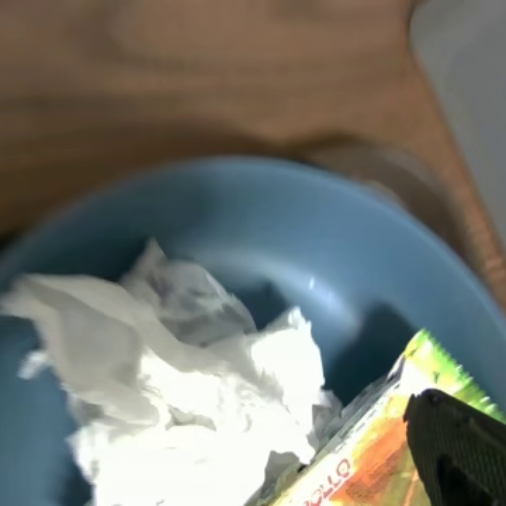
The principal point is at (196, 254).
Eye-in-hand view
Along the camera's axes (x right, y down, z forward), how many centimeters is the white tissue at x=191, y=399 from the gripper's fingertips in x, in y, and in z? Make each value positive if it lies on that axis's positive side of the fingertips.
[-0.1, 1.1, 4.5]
